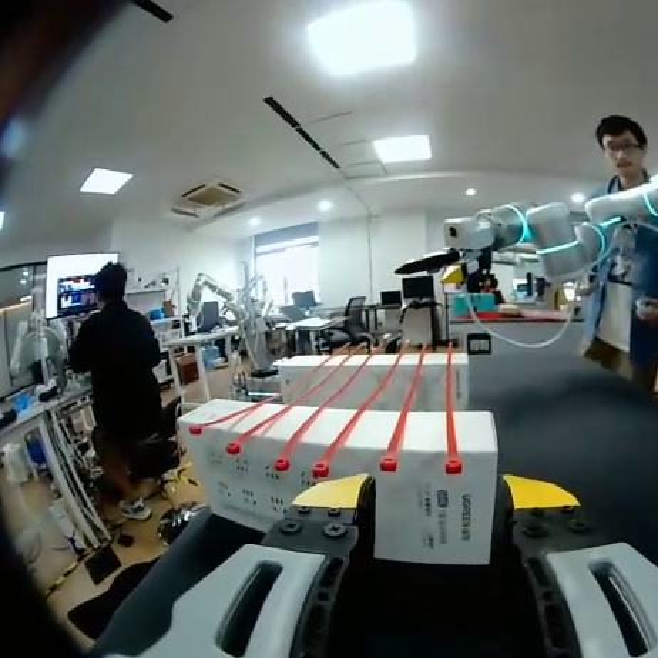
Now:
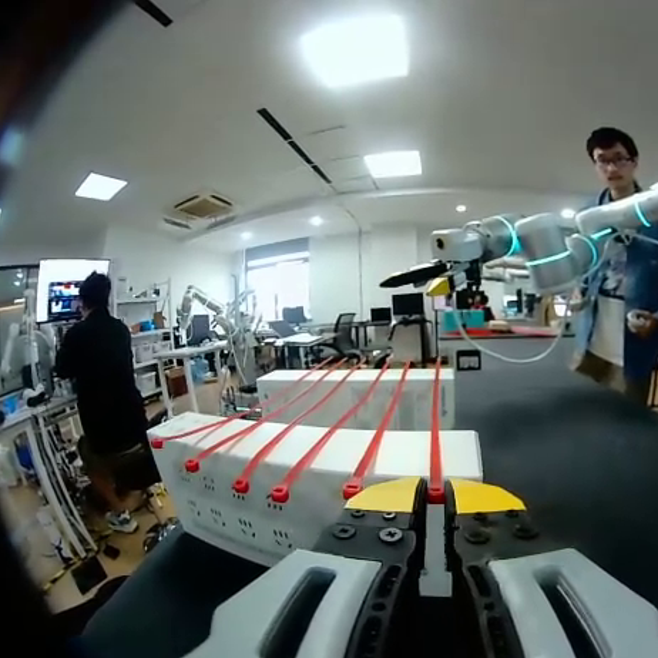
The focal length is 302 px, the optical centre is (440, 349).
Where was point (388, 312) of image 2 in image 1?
[398, 295]
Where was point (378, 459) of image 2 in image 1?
[405, 437]
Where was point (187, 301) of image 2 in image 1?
[197, 288]
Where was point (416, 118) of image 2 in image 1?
[424, 104]
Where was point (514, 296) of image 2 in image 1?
[524, 280]
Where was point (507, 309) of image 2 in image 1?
[517, 293]
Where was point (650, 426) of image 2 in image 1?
[655, 413]
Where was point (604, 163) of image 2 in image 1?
[613, 149]
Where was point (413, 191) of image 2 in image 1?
[422, 175]
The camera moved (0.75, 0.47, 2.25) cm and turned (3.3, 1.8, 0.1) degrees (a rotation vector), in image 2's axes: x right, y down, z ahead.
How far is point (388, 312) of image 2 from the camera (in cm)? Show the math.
Same point in image 1: (398, 295)
Lens distortion: small
With the camera's turn undone = (398, 295) rotated by (-3.3, -1.8, -0.1) degrees = (389, 313)
Parallax in x = 389 - 388 = 1 px, too small to triangulate
Depth: about 490.2 cm
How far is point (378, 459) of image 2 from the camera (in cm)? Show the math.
Same point in image 1: (405, 437)
Lens distortion: too large to triangulate
Depth: about 16.5 cm
